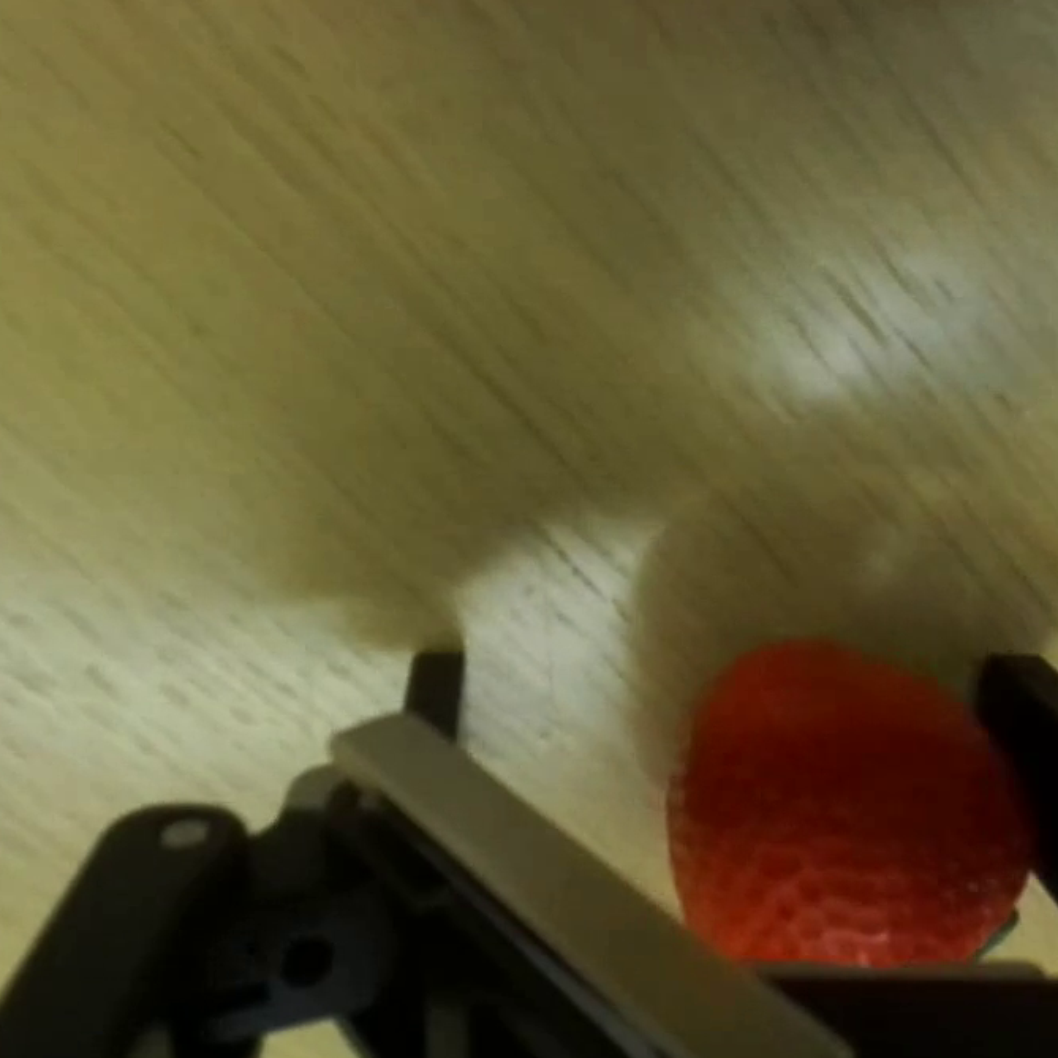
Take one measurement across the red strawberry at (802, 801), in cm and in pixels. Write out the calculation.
Real span ≈ 4.3 cm
Opposite edges: (669, 795), (1024, 811)
Span in pixels = sqrt((1024 - 669)^2 + (811 - 795)^2) = 355 px
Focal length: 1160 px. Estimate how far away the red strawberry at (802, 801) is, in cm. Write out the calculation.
Depth = focal length * real span / span in pixels = 1160 * 4.3 / 355 = 14.1 cm
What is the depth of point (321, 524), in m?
0.152
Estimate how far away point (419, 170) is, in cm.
13.5
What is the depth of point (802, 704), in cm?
14.6
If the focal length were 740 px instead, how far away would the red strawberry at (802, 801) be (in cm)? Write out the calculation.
Depth = focal length * real span / span in pixels = 740 * 4.3 / 355 = 9.0 cm
